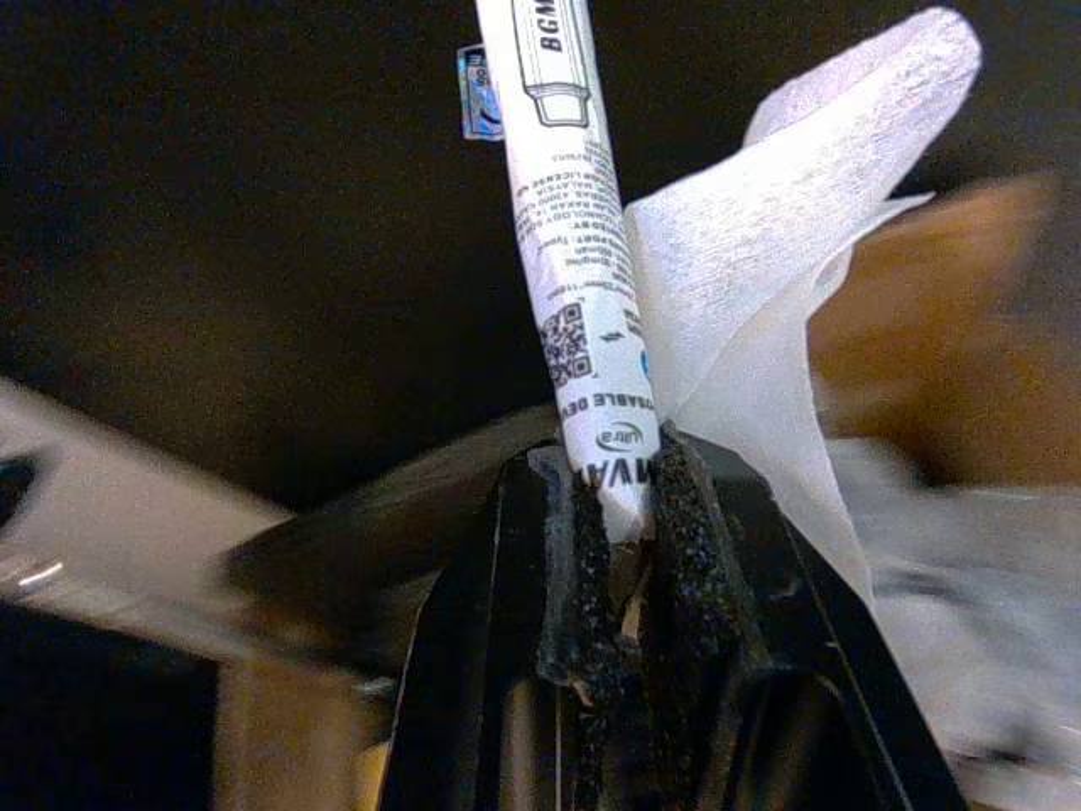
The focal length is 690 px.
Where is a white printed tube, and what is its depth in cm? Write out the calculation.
Position in the image: (537, 41)
Edges: (527, 275), (630, 257)
Span in the image = √((630 − 527)² + (275 − 257)²) = 105 px
Actual span ≈ 1.6 cm
Distance from the camera = focal length × actual span / span in the image = 690 × 1.6 / 105 = 10.5 cm
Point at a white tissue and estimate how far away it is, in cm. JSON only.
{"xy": [740, 245], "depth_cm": 11.4}
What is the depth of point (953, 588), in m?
0.271
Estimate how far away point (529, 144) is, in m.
0.107
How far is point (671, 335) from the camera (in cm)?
11.4
